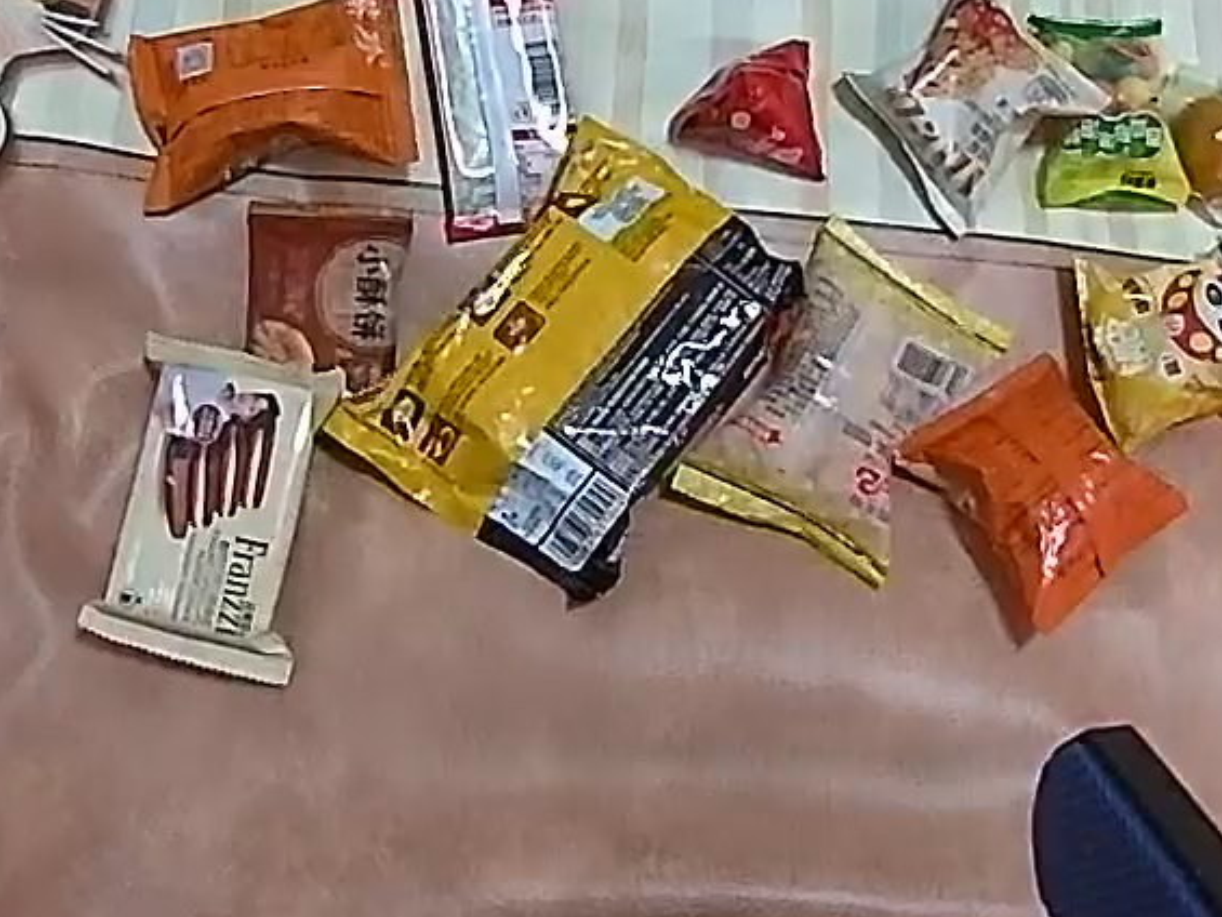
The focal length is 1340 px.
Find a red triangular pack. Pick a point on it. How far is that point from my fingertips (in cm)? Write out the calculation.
Where the fingertips would meet: at (467, 664), depth ≈ 13.1 cm
Red triangular pack: at (762, 115), depth ≈ 52.7 cm
Ahead = object depth − fingertip depth = 52.7 − 13.1 = 39.6 cm
Right of the fingertips ≈ 11.8 cm
Down from the fingertips ≈ -11.6 cm
Total distance = √(ahead² + right² + down²) = √(39.6² + 11.8² + (-11.6)²) = 42.9 cm
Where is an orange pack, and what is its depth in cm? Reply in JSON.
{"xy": [275, 94], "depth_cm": 52.5}
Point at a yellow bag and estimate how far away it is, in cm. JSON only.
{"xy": [524, 331], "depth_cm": 50.9}
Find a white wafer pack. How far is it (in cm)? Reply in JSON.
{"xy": [206, 483], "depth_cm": 49.3}
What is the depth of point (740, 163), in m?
0.549
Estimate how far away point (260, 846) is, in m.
0.448
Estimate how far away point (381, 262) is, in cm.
53.5
